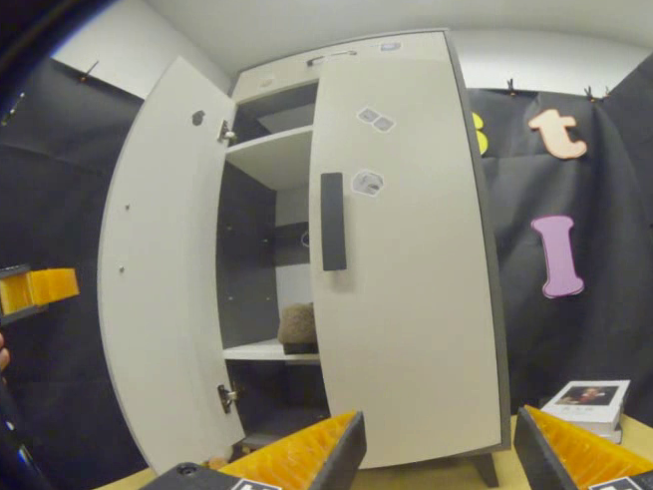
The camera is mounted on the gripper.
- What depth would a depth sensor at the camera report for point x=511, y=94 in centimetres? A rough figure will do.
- 104cm
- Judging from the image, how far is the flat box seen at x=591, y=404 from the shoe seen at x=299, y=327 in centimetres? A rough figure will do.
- 62cm
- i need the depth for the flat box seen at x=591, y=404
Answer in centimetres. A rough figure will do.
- 41cm
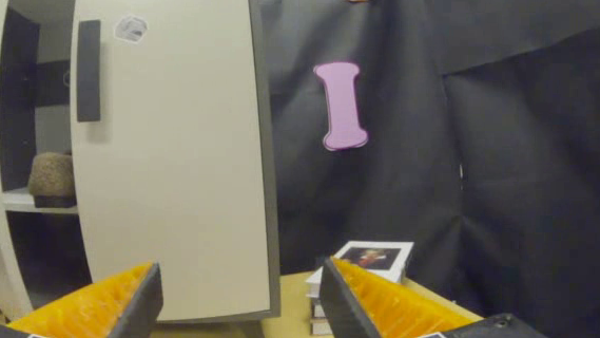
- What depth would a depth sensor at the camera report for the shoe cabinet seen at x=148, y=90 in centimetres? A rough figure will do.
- 38cm
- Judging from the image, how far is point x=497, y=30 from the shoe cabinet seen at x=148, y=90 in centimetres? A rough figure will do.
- 100cm
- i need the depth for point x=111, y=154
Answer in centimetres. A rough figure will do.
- 37cm
